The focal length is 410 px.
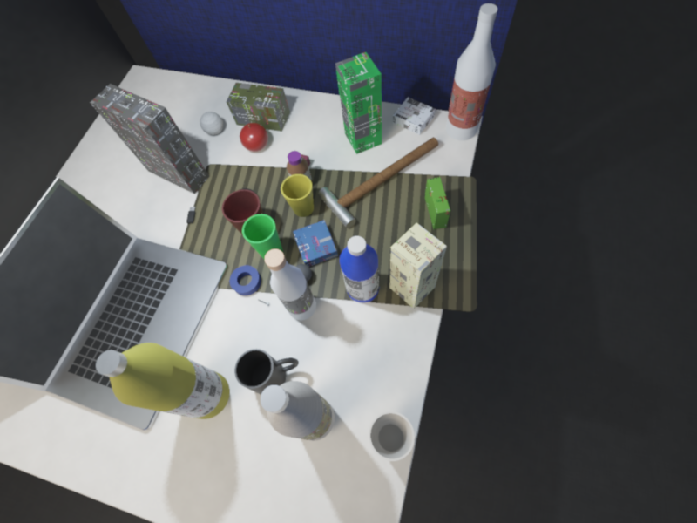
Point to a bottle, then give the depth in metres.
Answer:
(164, 381), 0.561 metres

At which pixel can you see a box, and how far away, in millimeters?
(436, 203), 840 millimeters

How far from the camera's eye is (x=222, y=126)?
1.052 m

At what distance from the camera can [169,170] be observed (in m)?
0.933

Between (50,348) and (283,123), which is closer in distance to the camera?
(50,348)

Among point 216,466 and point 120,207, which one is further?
point 120,207

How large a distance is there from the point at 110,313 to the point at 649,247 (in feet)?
5.712

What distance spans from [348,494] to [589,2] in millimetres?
2538

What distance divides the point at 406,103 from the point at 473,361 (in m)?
0.864

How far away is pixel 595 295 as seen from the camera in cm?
144.4

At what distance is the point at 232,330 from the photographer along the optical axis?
83.6cm

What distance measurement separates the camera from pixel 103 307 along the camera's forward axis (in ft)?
2.847

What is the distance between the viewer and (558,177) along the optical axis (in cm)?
166.3

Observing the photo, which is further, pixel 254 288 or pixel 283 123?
pixel 283 123

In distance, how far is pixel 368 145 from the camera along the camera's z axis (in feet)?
3.244

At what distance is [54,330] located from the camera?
31.32 inches

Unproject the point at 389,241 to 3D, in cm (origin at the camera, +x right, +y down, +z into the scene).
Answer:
(9.0, -4.3, 88.9)

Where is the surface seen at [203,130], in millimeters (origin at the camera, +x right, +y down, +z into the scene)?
(-370, -334, 1041)

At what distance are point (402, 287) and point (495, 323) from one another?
793 mm
